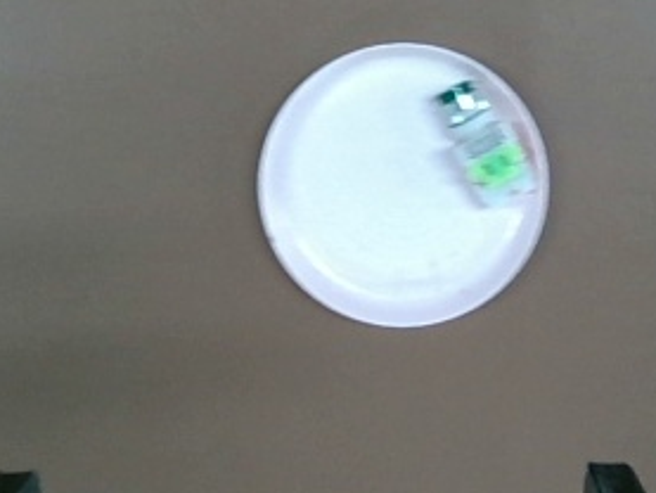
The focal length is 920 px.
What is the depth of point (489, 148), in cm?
57.3
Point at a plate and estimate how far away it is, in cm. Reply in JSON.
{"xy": [372, 214], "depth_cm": 60.3}
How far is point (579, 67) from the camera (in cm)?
59.9
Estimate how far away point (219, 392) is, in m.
0.615
